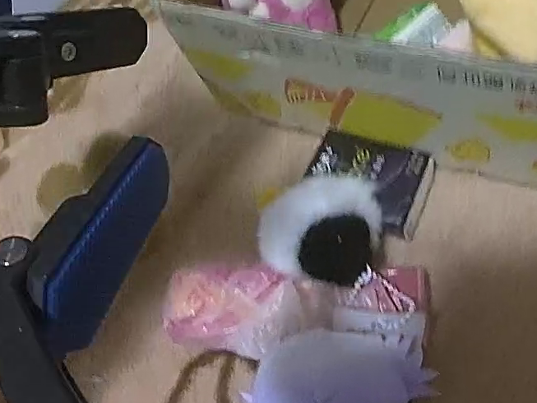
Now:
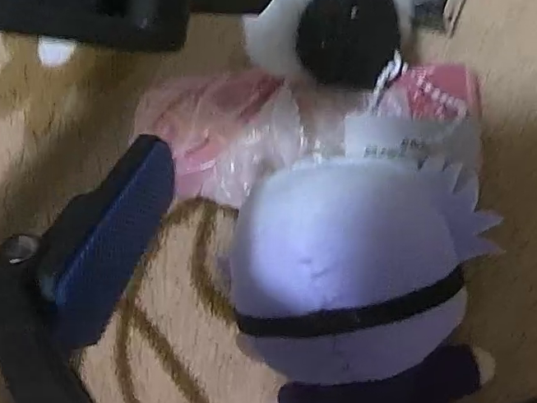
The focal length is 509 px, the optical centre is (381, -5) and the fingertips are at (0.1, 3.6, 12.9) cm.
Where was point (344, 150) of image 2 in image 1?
[332, 327]
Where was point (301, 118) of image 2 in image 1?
[301, 304]
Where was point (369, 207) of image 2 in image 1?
[348, 363]
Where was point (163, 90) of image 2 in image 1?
[193, 270]
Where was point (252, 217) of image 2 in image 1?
[267, 367]
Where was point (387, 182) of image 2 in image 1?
[361, 349]
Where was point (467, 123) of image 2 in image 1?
[417, 312]
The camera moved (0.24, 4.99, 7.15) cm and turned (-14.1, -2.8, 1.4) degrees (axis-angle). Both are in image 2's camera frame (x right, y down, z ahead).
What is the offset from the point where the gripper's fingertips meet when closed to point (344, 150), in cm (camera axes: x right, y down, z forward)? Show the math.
Same point in image 1: (332, 327)
Lens distortion: too large to triangulate
Depth ≈ 14.5 cm
Right of the camera ≈ -1.1 cm
Down from the camera ≈ 4.6 cm
Offset = (right, down, depth) - fingertips = (-1.1, 4.6, 14.5) - (0.1, 3.6, 12.9) = (-1.2, 1.0, 1.6) cm
Between the fingers? maybe
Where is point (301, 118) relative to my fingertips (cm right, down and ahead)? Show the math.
Same point in image 1: (301, 304)
Lens distortion: too large to triangulate
Depth ≈ 16.2 cm
Right of the camera = (x - centre x) × depth / focal length = (301 - 381) × 16.2 / 509 = -2.5 cm
Down from the camera = (y - centre y) × depth / focal length = (118 - (-5)) × 16.2 / 509 = 3.9 cm
Offset = (right, down, depth) - fingertips = (-2.5, 3.9, 16.2) - (0.1, 3.6, 12.9) = (-2.6, 0.3, 3.3) cm
Between the fingers? no
